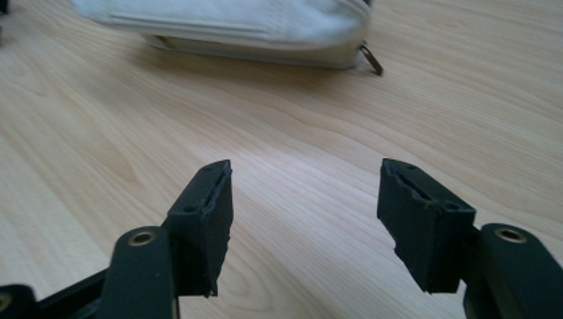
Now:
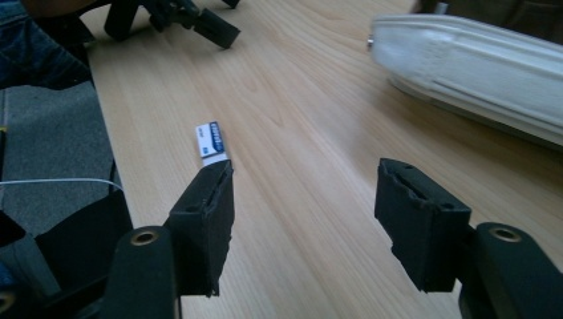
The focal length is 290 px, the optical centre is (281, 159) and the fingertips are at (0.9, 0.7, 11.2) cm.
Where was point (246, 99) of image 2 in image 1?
[11, 82]
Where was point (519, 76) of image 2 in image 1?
out of view
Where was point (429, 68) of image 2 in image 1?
[104, 6]
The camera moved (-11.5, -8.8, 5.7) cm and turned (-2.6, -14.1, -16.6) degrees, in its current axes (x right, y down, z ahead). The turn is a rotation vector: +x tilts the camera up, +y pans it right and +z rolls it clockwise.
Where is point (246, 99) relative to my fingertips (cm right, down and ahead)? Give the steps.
Same point in image 1: (11, 82)
Lens distortion: small
Corrected for the turn = (11, 82) rotated by (2.6, 14.1, 16.6) degrees = (146, 27)
Shift in x = 146 - 246 = -100 px
Pixels from centre = 146 - 281 = -135 px
Depth = (focal length · move right - pixels from centre · move ahead) / shift = (290 · (-11.5) - (-135) · 5.7) / (-100) = (-3335 - (-769.5)) / (-100) = -2565.5 / (-100) = 25.7 cm
Right of the camera = (x - centre x) · depth / focal length = (246 - 281) · 25.7 / 290 = -3.1 cm
Down from the camera = (y - centre y) · depth / focal length = (99 - 159) · 25.7 / 290 = -5.3 cm
From the fingertips = (right, down, depth) - fingertips = (-3.1, -5.3, 25.7) - (0.9, 0.7, 11.2) = (-4.0, -6.0, 14.5) cm
Is that point where the fingertips would close? no
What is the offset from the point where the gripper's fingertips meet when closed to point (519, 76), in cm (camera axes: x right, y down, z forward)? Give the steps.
Same point in image 1: out of view, so can't triangulate
Depth ≈ 13.2 cm
Right of the camera ≈ 11.0 cm
Down from the camera ≈ -3.8 cm
From the fingertips = (right, down, depth) - fingertips = (11.0, -3.8, 13.2) - (0.9, 0.7, 11.2) = (10.1, -4.5, 2.0) cm
Is that point where the fingertips would close? no
